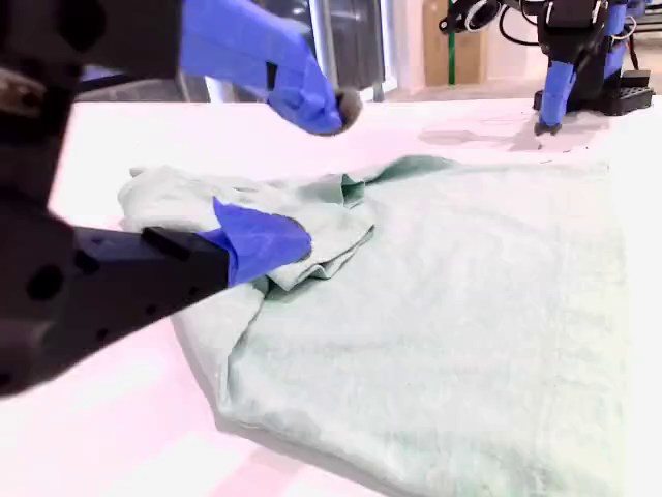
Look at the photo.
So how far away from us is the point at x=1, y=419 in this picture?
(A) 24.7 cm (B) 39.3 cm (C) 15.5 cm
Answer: (C) 15.5 cm
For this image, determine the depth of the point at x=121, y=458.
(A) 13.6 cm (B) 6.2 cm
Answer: (A) 13.6 cm
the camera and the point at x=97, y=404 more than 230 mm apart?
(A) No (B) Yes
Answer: (A) No
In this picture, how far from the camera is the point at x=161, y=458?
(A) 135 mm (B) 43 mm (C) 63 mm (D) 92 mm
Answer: (A) 135 mm
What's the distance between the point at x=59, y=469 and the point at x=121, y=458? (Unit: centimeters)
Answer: 1.7 cm
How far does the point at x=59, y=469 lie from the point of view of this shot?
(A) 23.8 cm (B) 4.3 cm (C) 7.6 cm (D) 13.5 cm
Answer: (D) 13.5 cm
